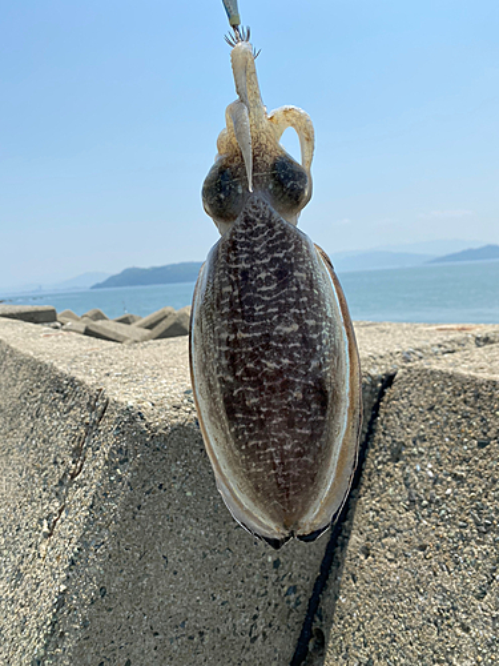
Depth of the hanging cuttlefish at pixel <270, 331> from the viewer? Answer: approximately 28.1 cm
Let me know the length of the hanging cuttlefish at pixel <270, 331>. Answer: approximately 25.5 cm
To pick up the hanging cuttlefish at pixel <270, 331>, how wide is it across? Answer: approximately 8.0 cm
